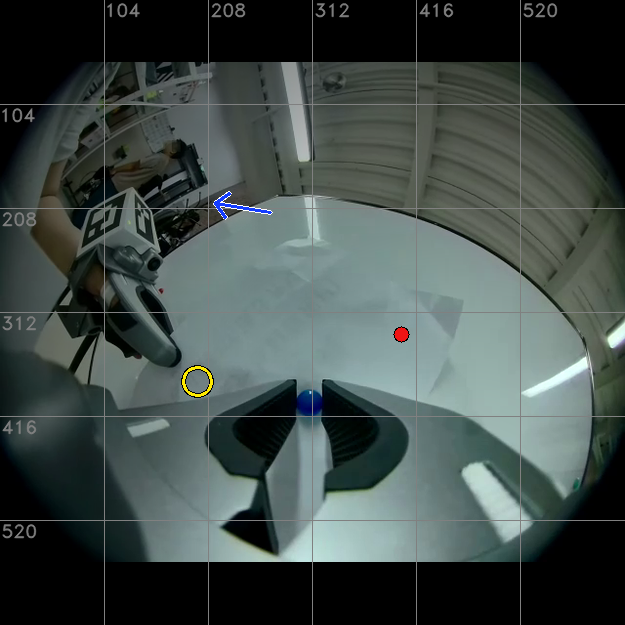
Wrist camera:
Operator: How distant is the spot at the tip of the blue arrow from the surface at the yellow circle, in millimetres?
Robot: 4701
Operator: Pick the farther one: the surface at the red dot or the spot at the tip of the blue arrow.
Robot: spot at the tip of the blue arrow
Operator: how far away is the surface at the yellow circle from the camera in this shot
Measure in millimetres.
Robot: 112
